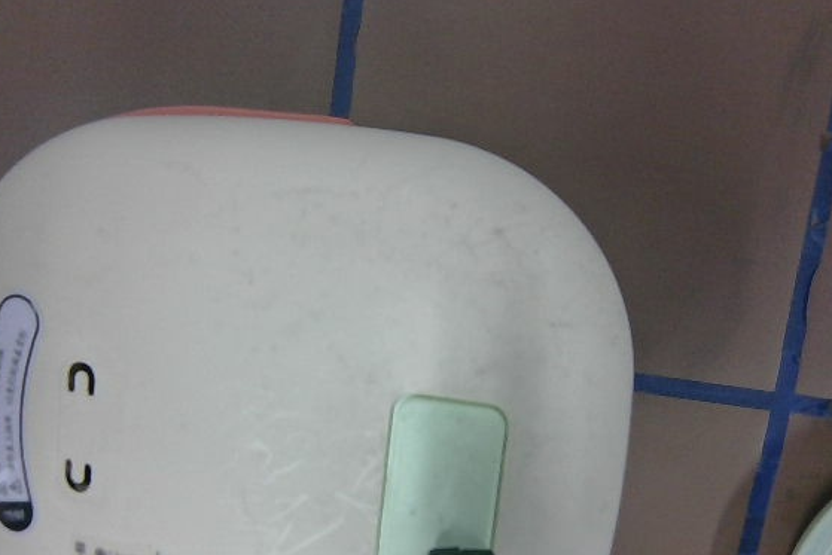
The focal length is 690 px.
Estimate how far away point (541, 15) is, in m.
0.34
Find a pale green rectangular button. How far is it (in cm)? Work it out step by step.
Pixel: (447, 442)
Endpoints: (384, 487), (495, 500)
Size in pixels = √((495 − 384)² + (500 − 487)²) = 112 px
Real size ≈ 2.9 cm
Depth = focal length × real size / size in pixels = 690 × 2.9 / 112 = 17.9 cm
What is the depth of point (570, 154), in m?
0.35
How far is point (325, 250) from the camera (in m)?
0.18
